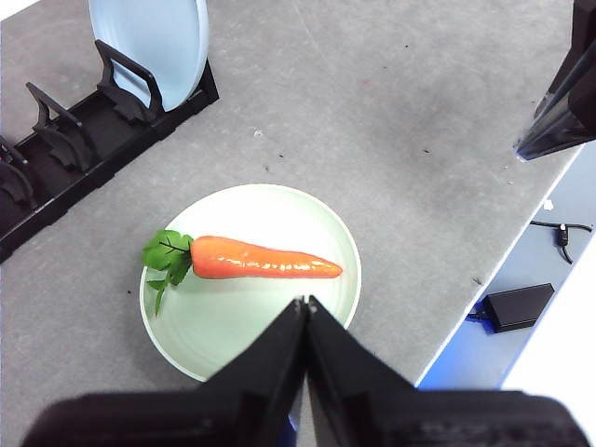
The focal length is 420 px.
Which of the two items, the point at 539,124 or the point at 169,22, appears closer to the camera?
the point at 539,124

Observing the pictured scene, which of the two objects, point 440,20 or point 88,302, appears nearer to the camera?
point 88,302

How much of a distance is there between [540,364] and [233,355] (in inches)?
10.88

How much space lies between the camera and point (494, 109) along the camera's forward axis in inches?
20.05

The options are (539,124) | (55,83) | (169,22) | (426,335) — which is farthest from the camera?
(55,83)

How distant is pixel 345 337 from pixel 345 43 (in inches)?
22.29

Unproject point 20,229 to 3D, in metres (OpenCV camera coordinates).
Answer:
(-0.295, 0.006, 0.440)

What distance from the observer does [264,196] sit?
1.449 feet

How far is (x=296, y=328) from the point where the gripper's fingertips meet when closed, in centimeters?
2.6

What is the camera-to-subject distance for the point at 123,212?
18.30 inches

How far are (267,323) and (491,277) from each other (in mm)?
214

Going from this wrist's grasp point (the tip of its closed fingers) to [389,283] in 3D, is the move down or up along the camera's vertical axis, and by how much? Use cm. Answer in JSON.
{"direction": "down", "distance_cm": 3.0}

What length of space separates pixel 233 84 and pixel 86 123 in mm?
189

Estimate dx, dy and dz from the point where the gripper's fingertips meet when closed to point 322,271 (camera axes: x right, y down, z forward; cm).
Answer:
(1.7, 1.8, 26.5)

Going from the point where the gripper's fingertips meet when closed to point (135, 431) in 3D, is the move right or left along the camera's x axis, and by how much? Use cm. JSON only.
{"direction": "left", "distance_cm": 2.0}

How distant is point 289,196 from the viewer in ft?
1.426

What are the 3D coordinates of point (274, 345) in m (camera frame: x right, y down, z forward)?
(-0.007, 0.028, 0.096)

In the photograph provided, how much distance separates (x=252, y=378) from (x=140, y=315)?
355 mm

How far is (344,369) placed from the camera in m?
0.086

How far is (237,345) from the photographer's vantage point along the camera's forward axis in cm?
37.8

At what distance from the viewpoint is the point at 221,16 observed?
2.095 ft

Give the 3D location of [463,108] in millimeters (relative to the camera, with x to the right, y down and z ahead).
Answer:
(191, -140, 514)

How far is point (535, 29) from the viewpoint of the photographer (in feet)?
1.904

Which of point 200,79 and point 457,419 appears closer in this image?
point 457,419

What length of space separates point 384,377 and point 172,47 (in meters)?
0.493

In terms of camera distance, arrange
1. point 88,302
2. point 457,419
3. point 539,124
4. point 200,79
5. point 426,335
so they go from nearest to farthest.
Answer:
point 457,419 < point 539,124 < point 426,335 < point 88,302 < point 200,79

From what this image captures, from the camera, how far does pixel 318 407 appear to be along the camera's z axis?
0.328ft
